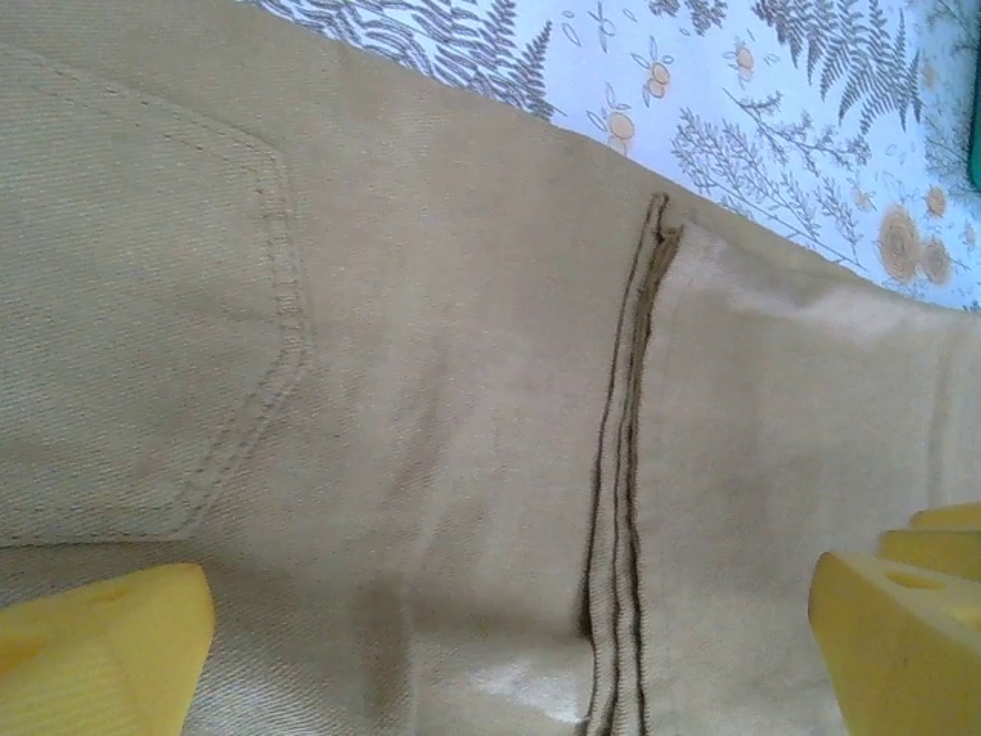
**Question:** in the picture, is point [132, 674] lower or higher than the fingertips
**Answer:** lower

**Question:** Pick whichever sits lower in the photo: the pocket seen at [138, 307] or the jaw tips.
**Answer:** the jaw tips

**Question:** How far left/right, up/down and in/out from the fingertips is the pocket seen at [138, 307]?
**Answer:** 10.0 centimeters left, 1.6 centimeters up and 8.3 centimeters forward

